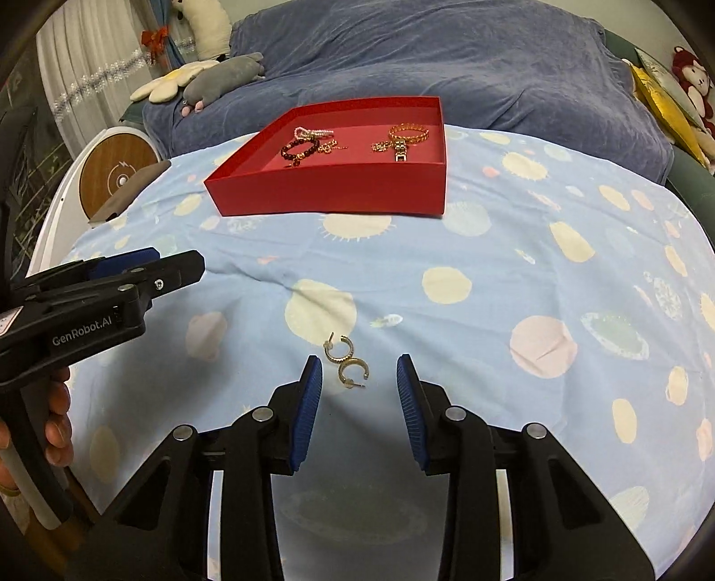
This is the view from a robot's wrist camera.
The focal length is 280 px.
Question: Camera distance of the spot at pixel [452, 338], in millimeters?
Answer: Close to 158 mm.

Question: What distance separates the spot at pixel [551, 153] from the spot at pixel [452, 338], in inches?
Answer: The distance is about 13.9 in.

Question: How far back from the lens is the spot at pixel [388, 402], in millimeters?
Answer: Its depth is about 140 mm.

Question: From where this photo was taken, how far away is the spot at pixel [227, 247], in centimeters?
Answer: Estimated at 24.0 cm.

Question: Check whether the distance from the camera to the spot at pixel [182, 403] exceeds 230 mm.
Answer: nope

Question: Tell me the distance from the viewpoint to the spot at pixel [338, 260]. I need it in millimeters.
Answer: Depth: 209 mm.

